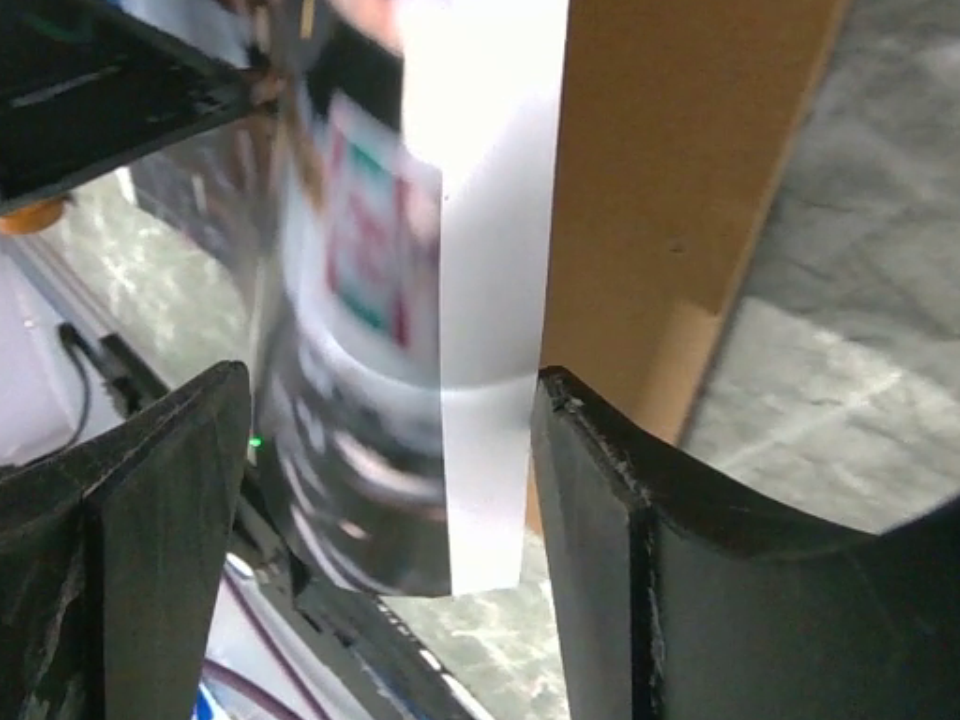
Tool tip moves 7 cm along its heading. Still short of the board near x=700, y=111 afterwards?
no
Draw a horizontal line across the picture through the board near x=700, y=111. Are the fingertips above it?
no
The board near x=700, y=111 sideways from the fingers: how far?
5.4 cm right
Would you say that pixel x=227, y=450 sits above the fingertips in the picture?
no
